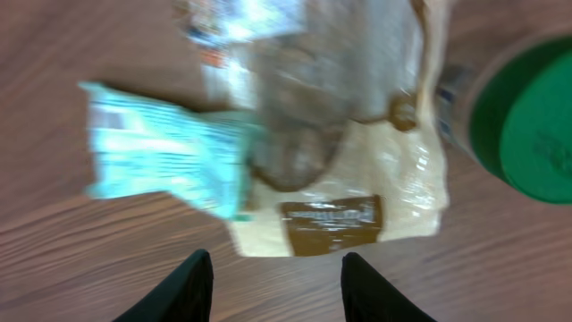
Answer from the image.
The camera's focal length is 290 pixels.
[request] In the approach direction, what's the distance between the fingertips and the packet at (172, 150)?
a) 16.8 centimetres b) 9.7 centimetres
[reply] b
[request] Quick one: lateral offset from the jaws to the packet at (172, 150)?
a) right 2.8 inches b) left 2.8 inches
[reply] b
